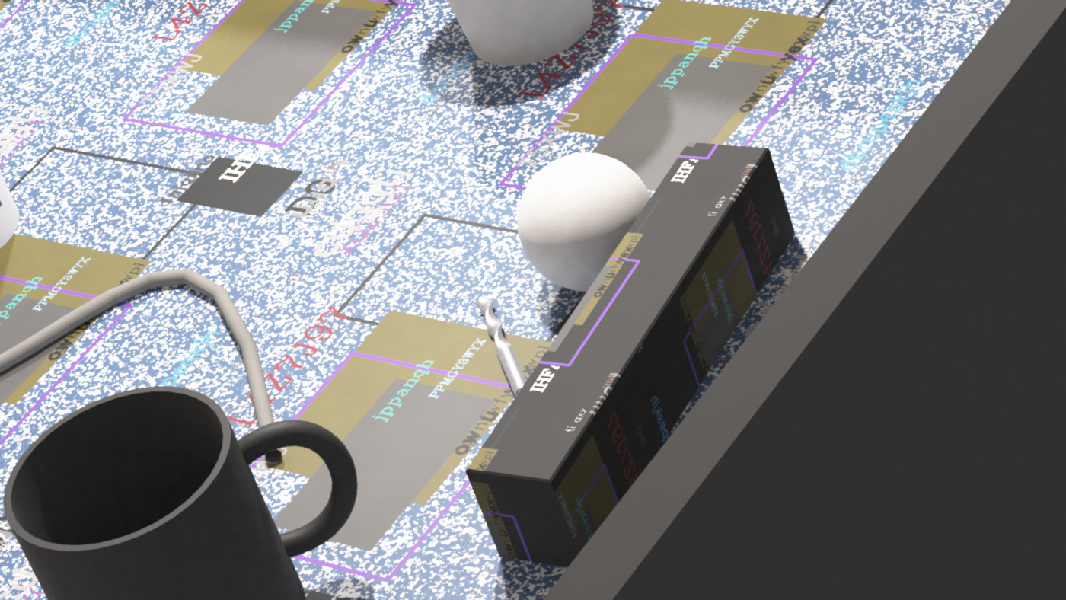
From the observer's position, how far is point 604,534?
0.975 meters

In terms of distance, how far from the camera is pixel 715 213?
54.00 inches

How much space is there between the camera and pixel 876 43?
1.514 m

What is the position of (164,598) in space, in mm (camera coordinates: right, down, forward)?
(-135, 109, 1270)

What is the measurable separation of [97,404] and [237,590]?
3.75 inches

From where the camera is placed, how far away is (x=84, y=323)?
152.2 centimetres

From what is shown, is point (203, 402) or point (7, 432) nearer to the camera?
point (203, 402)

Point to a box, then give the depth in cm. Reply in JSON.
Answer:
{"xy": [632, 353], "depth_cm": 131.8}

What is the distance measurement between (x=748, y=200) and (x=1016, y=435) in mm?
280

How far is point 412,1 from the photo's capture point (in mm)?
1652

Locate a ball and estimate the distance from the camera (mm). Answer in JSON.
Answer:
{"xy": [578, 216], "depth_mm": 1395}

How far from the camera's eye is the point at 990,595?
1.131m

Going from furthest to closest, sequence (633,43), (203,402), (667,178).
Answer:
(633,43) > (667,178) > (203,402)

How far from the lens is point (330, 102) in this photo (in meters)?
1.604

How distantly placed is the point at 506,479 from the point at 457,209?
0.247 meters

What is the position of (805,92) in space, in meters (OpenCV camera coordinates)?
(0.118, -0.090, 1.500)

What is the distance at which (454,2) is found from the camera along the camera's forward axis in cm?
157.0

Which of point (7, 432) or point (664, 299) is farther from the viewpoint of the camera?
point (7, 432)

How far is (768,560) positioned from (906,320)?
9.4cm
